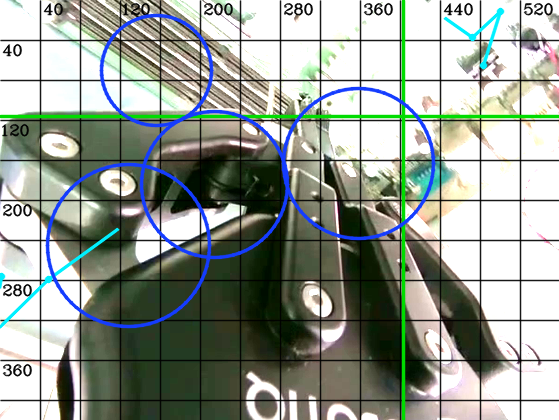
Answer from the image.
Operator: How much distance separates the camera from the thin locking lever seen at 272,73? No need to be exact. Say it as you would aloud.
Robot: Twenty centimetres.
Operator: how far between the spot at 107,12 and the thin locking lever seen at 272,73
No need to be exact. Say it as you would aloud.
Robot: Nine centimetres.
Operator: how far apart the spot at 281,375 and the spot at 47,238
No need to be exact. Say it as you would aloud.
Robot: Five centimetres.
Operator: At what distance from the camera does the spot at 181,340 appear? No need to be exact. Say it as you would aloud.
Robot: Six centimetres.
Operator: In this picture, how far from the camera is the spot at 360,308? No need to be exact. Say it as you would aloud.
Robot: Nine centimetres.
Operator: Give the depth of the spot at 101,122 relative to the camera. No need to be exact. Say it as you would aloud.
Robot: Nine centimetres.
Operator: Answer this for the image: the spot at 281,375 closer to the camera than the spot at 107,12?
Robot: Yep.
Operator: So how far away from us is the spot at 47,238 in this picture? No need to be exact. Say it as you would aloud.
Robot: Seven centimetres.
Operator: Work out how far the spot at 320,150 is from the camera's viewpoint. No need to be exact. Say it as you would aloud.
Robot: Fourteen centimetres.
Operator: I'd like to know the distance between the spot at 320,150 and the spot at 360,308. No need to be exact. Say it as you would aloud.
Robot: Seven centimetres.
